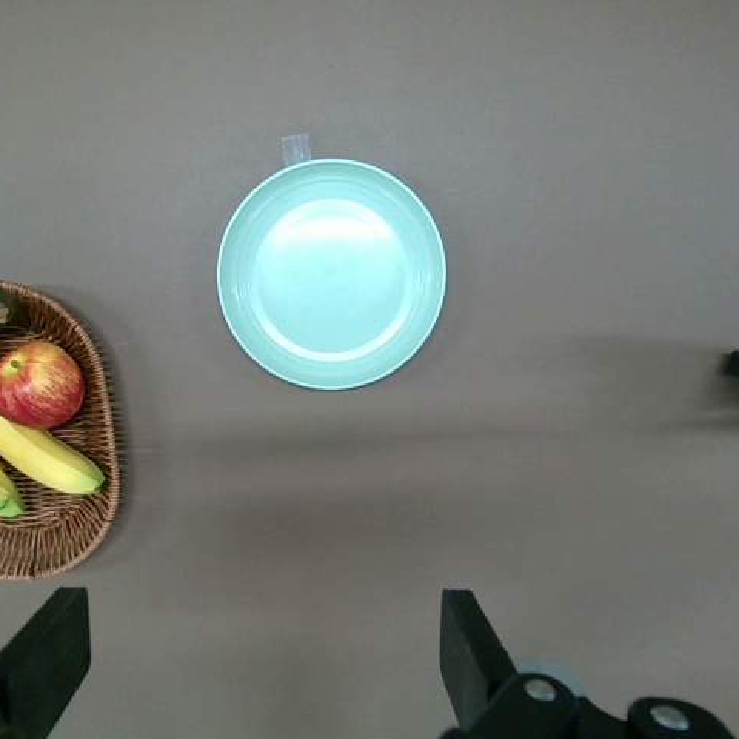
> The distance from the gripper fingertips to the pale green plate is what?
approx. 40.3 centimetres
